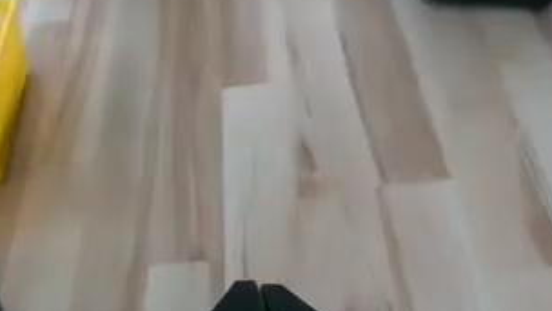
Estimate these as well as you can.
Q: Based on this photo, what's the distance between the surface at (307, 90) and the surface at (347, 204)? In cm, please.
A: 10.3
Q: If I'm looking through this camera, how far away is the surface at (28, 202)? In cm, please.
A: 36.5
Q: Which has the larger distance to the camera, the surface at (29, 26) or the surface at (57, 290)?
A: surface at (29, 26)
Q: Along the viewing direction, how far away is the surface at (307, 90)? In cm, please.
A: 41.7
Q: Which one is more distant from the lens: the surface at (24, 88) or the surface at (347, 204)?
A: surface at (24, 88)
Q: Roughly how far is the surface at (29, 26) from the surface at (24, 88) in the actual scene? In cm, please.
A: 8.4
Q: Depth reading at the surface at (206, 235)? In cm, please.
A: 33.8
